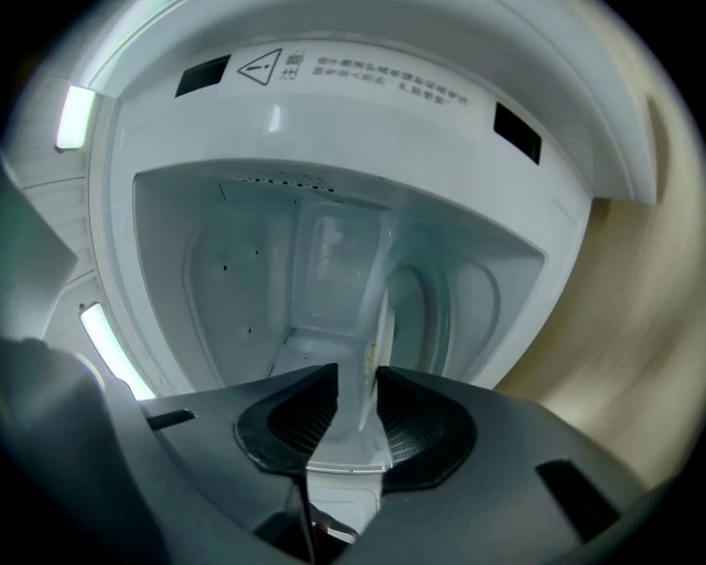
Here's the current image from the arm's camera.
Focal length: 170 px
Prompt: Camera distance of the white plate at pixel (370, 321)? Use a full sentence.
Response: From the lens, the white plate at pixel (370, 321) is about 13.7 inches away.

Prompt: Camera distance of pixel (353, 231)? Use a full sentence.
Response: From the lens, pixel (353, 231) is about 11.4 inches away.

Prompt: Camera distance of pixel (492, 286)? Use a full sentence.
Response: From the lens, pixel (492, 286) is about 3.2 inches away.

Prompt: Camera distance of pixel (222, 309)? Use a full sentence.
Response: From the lens, pixel (222, 309) is about 5.3 inches away.

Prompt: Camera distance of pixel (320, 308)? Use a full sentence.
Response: From the lens, pixel (320, 308) is about 13.7 inches away.

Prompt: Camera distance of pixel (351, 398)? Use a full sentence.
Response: From the lens, pixel (351, 398) is about 9.6 inches away.

